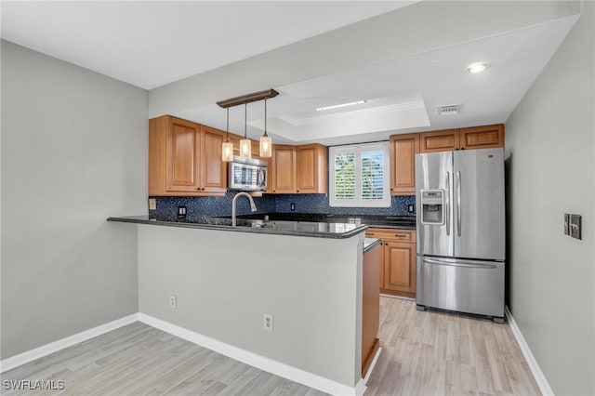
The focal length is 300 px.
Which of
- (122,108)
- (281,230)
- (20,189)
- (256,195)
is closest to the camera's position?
(281,230)

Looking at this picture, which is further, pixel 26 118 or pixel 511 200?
pixel 511 200

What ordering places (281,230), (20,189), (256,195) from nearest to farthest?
(281,230) → (20,189) → (256,195)

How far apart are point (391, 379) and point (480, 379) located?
0.61m

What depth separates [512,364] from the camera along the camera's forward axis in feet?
7.40

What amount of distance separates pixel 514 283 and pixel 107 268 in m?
3.91

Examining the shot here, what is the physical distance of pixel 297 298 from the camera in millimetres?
2105

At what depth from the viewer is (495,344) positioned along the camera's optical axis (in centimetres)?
256

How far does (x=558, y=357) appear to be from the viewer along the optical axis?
5.62ft

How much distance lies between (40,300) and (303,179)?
11.3 ft

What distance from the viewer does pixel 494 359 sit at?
7.63 feet

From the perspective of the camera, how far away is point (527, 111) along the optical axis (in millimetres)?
2406

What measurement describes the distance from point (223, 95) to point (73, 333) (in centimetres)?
246

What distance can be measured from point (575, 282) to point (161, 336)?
3.06m

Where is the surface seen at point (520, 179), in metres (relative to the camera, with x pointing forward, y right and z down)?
(2.64, 1.99, -0.16)

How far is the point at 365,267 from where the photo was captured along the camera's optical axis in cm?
211

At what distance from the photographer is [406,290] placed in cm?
372

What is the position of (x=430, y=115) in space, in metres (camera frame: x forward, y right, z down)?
(3.13, 1.41, -0.87)

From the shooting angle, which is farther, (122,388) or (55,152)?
(55,152)

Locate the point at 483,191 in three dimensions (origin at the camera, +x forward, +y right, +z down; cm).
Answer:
(307, 193, -6)

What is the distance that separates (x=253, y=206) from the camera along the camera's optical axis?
2385 mm

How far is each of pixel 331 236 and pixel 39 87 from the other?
2.60 metres

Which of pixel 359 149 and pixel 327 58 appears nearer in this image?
pixel 327 58
